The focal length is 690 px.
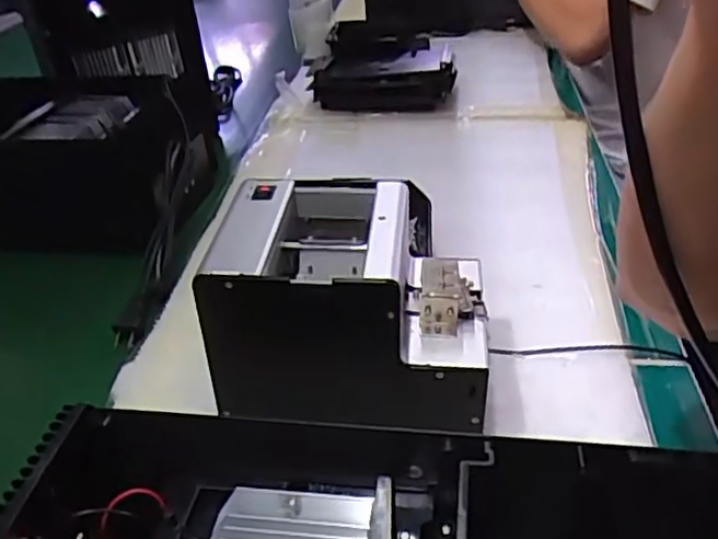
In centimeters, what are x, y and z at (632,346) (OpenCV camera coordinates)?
(21.3, 6.0, 54.2)

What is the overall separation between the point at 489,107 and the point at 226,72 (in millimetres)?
528

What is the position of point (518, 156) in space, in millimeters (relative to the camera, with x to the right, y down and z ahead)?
(196, -140, 855)

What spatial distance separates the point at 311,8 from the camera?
43.88 inches

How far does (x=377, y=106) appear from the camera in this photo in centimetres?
96.8

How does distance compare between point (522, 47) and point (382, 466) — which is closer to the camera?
point (382, 466)

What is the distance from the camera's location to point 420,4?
1.20 m

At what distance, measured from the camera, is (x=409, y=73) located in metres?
0.94

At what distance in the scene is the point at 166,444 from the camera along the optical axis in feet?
1.09

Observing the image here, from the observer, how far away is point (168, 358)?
56.8 centimetres

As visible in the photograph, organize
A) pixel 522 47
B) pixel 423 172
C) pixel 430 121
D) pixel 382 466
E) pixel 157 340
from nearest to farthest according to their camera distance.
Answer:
pixel 382 466 → pixel 157 340 → pixel 423 172 → pixel 430 121 → pixel 522 47

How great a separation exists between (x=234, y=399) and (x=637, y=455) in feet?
0.87

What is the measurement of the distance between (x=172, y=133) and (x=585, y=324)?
0.45 metres

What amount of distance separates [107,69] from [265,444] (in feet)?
2.40

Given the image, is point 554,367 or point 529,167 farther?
point 529,167

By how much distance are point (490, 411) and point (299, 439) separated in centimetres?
21.7

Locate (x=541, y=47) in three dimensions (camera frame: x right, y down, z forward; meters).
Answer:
(0.304, -0.369, 1.156)

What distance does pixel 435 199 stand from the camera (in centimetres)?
78.7

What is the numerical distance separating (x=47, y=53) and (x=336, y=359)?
65.6 cm

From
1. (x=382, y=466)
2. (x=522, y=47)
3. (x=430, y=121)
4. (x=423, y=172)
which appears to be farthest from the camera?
(x=522, y=47)

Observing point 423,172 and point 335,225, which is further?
point 423,172

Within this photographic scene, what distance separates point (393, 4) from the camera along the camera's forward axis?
1189 mm

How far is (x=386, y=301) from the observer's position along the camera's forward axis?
40.6 cm
